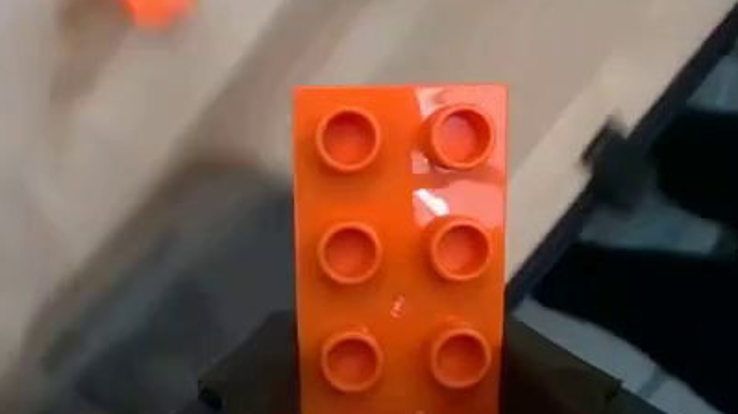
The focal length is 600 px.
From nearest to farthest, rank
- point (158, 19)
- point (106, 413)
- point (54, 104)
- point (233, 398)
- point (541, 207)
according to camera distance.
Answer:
point (233, 398), point (158, 19), point (54, 104), point (106, 413), point (541, 207)

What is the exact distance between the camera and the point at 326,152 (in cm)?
8.5

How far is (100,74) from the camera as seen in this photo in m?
0.205

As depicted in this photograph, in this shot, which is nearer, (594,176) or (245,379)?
(245,379)

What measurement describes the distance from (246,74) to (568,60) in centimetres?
15.6

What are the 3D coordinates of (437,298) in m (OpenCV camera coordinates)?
(0.010, 0.014, 0.088)

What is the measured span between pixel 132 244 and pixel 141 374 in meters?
0.062

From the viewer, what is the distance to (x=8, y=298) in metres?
0.215

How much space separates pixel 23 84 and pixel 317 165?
6.26 inches

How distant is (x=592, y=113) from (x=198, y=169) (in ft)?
0.649

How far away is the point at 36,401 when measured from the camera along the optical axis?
233 millimetres

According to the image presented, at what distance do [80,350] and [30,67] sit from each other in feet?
0.371

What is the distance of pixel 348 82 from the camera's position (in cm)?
24.7

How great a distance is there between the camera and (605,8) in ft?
0.961

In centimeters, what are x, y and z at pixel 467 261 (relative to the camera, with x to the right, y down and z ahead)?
(1.4, 0.8, 8.8)

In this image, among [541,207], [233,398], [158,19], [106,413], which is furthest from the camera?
[541,207]

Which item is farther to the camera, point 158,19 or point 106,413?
point 106,413

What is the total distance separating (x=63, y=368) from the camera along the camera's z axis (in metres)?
0.233

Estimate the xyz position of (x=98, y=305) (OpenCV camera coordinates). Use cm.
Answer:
(-10.9, 4.0, 23.2)

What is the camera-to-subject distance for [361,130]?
8.6 cm

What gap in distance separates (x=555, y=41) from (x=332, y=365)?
24.0 cm

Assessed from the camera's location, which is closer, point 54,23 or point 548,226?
point 54,23

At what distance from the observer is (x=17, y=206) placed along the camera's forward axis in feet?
0.678
